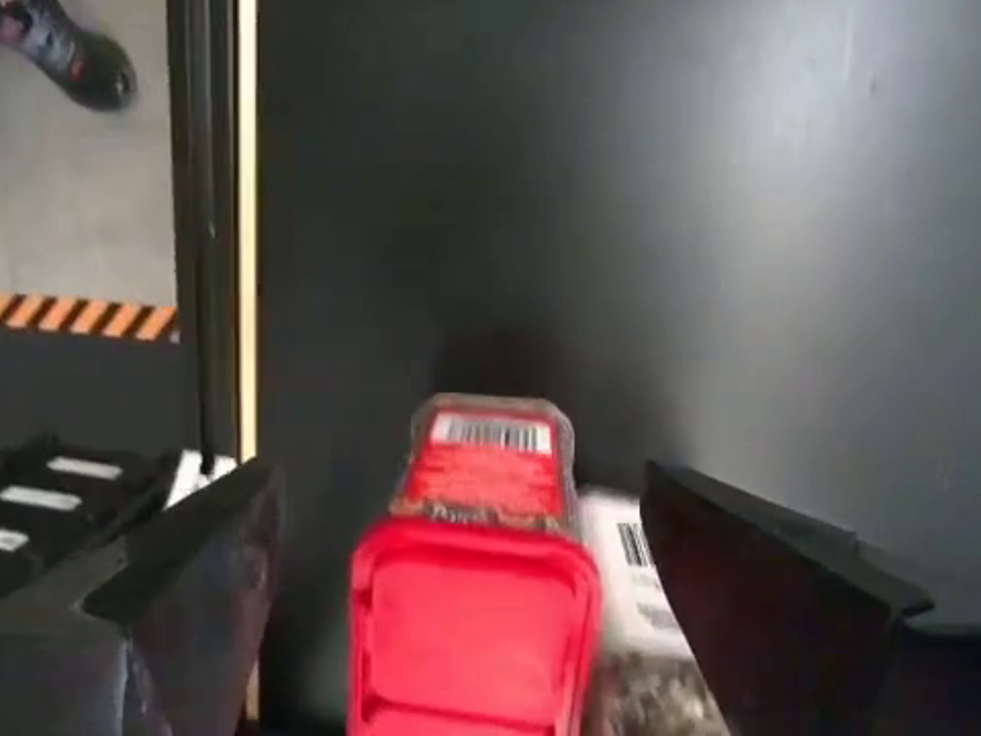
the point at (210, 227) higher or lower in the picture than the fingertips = Higher.
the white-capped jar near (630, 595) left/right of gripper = Right.
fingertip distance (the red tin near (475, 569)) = 1.0 inches.
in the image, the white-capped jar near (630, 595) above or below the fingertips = Below.
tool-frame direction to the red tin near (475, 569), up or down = Down.
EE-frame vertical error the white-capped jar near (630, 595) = 2.1 inches down.
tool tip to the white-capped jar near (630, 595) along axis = 1.5 inches.
